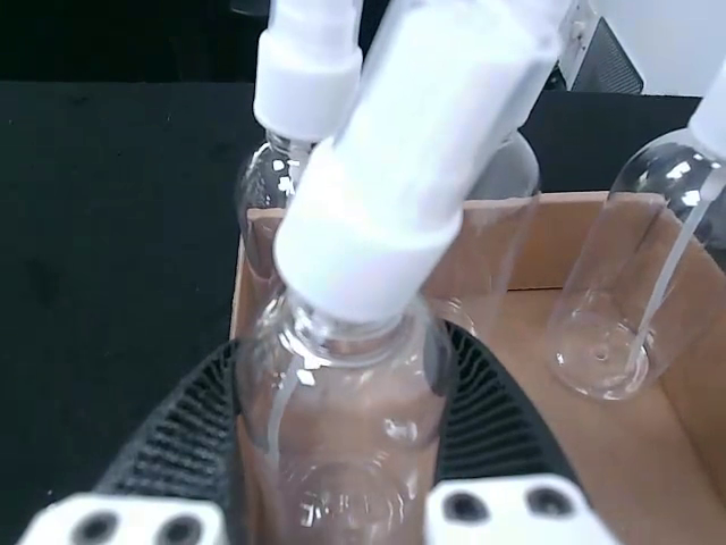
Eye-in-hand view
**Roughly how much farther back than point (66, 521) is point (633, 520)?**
92 mm

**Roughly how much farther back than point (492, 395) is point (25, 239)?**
134 mm

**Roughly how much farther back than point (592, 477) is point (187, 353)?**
27 mm

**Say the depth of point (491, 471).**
88 mm

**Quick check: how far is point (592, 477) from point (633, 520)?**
16 mm

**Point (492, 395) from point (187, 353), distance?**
133 mm

